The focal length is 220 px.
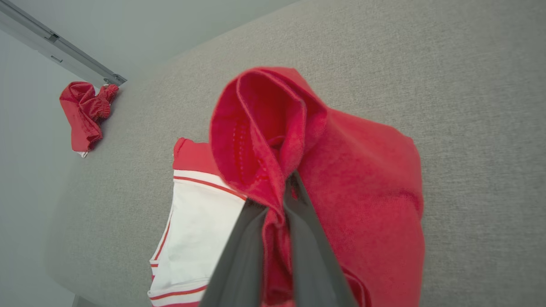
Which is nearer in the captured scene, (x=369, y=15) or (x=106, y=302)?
(x=369, y=15)

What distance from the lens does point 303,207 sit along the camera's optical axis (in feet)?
0.262

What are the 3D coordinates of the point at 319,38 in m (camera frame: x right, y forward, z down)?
(0.061, 0.289, -0.150)

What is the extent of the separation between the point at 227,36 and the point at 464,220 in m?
0.435

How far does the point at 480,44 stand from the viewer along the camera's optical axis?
0.640 ft

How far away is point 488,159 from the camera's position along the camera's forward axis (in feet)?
0.535

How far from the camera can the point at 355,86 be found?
23.3 centimetres

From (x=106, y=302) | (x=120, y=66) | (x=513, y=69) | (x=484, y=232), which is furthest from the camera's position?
(x=120, y=66)

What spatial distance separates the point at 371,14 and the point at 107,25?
98.4 cm

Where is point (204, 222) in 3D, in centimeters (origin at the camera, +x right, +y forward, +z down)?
(-7.5, 24.4, 7.7)

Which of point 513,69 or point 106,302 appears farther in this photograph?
point 106,302

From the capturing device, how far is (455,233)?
0.159 metres

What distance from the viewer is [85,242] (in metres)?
0.379

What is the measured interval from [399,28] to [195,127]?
0.939ft

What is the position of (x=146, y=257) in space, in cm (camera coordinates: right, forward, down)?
(-17.3, 29.6, 14.2)

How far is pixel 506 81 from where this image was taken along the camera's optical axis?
175 millimetres

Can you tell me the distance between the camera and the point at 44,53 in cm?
79.6

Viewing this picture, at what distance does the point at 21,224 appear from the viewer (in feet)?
2.202

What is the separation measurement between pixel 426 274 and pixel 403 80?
16.8 centimetres

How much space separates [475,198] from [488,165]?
0.027 meters

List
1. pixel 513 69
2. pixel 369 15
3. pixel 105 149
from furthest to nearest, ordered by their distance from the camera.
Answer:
pixel 105 149 → pixel 369 15 → pixel 513 69

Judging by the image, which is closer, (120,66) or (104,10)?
(104,10)

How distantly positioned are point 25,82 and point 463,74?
3.883ft
